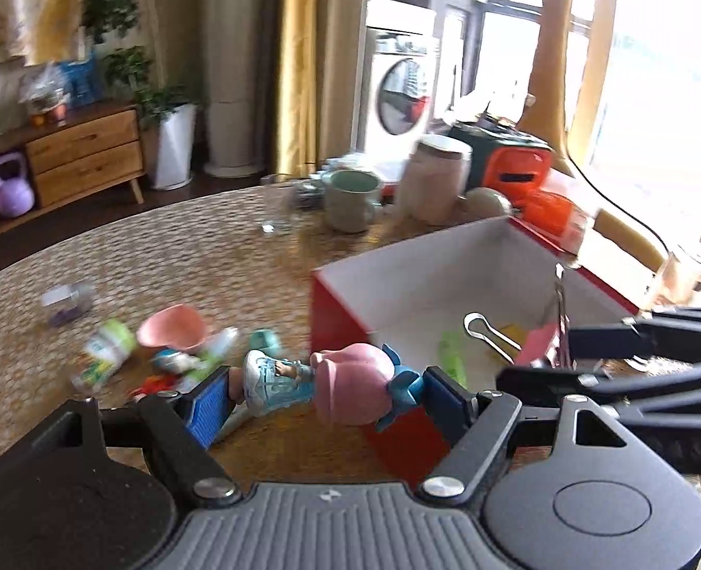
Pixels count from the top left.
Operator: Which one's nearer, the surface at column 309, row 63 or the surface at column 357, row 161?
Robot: the surface at column 357, row 161
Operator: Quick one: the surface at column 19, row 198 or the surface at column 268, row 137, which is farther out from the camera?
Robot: the surface at column 268, row 137
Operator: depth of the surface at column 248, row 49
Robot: 1.48 m
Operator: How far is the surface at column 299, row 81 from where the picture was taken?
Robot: 1.56 m
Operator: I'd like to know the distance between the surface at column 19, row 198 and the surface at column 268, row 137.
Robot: 1.16 m
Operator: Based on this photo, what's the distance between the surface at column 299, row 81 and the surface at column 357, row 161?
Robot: 1.14 m
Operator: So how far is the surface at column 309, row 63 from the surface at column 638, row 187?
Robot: 1.68 m
